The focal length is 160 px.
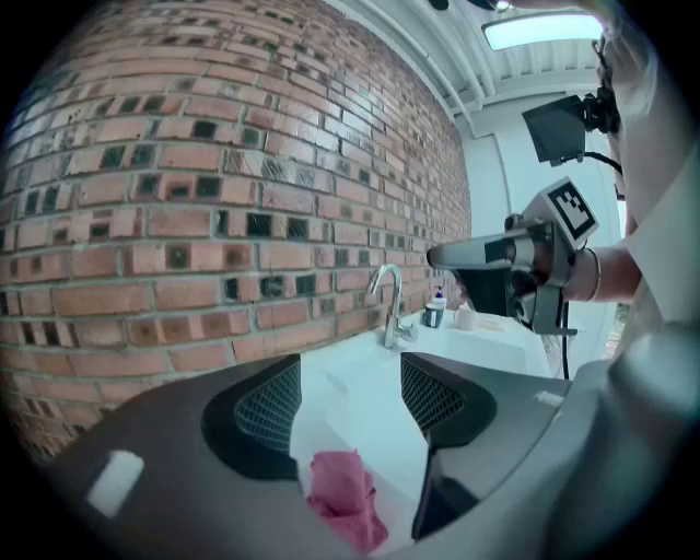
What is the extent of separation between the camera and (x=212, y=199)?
22.2 cm

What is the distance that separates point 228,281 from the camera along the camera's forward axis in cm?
25.7

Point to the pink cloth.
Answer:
(343,499)

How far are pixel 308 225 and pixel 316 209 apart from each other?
0.145 ft

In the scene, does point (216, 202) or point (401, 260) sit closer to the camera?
point (216, 202)

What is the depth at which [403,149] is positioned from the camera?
553 mm

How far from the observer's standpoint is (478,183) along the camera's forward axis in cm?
118.3

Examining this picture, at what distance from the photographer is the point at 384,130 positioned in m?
0.48

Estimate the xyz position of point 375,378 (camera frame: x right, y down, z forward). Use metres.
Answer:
(0.057, 0.238, 0.347)

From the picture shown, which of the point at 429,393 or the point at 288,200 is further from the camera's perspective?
the point at 288,200

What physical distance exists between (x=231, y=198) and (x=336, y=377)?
42.5 centimetres

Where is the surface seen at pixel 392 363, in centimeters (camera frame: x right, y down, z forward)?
(11.0, 23.2, 40.6)

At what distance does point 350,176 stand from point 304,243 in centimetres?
23.0

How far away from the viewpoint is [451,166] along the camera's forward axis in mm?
931

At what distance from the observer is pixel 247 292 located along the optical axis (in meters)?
0.28

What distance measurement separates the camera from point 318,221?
1.193 ft

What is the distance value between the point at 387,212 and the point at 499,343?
2.069ft

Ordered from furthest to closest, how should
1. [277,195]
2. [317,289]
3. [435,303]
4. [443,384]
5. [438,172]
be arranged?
1. [438,172]
2. [435,303]
3. [317,289]
4. [277,195]
5. [443,384]
